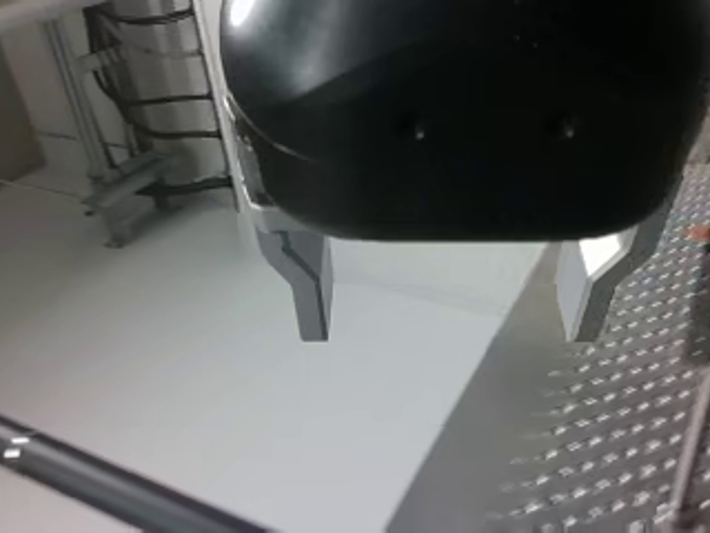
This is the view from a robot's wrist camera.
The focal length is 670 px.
In the real scene, the point at column 7, row 34 and the point at column 56, row 169 are separated by 49cm, point to point.
Measured from the camera, the point at column 140, row 121 is 206cm away.
A string stretched from the point at column 140, row 121 to the point at column 56, row 98 would measure 54cm.
The point at column 56, row 169 sits 261cm from the camera.
Relative to the camera, the point at column 56, row 98 sits at a depth of 241cm.
As for the point at column 118, row 469 and the point at column 7, row 34, the farther away is the point at column 7, row 34.
The photo places the point at column 125, row 414 at a depth of 147cm.
